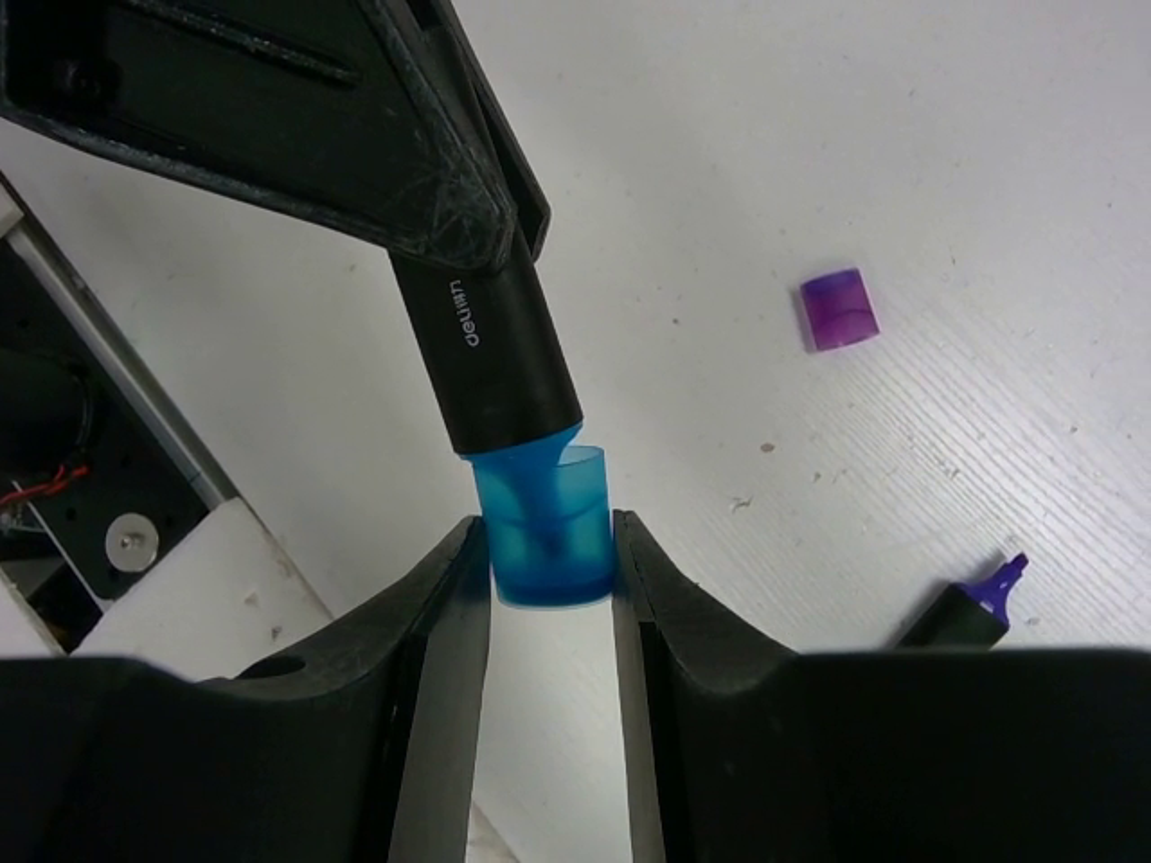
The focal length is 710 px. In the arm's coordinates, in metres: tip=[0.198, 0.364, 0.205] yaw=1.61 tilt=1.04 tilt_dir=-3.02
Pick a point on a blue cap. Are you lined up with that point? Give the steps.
Blue cap: pixel (542, 489)
Where the gripper would land, going straight down: (554, 528)
Offset right in the picture ≈ 0.002 m
Offset up in the picture ≈ 0.006 m
Picture right, in the arm's axes = (cos(yaw), sin(yaw)) = (cos(1.61), sin(1.61)) = (-0.039, 0.999)
Picture up, in the arm's axes = (-sin(yaw), cos(yaw)) = (-0.999, -0.039)
Move = offset right · picture right + offset up · picture up = 0.002 · (-0.039, 0.999) + 0.006 · (-0.999, -0.039) = (-0.006, 0.002) m
New position = tip + move = (0.198, 0.364) + (-0.006, 0.002) = (0.192, 0.366) m
Length of the move = √((-0.006)² + 0.002²) = 0.006 m
Lined up (within 0.02 m)? 0.006 < 0.02, so yes
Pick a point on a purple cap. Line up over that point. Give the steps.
Purple cap: pixel (837, 304)
Where the gripper would land, going straight down: (554, 528)
Offset right in the picture ≈ 0.093 m
Offset up in the picture ≈ 0.097 m
Picture right, in the arm's axes = (cos(yaw), sin(yaw)) = (cos(1.61), sin(1.61)) = (-0.039, 0.999)
Picture up, in the arm's axes = (-sin(yaw), cos(yaw)) = (-0.999, -0.039)
Move = offset right · picture right + offset up · picture up = 0.093 · (-0.039, 0.999) + 0.097 · (-0.999, -0.039) = (-0.101, 0.089) m
New position = tip + move = (0.198, 0.364) + (-0.101, 0.089) = (0.097, 0.453) m
Length of the move = √((-0.101)² + 0.089²) = 0.135 m
Already lined up (within 0.02 m)? 0.135 ≥ 0.02, so no
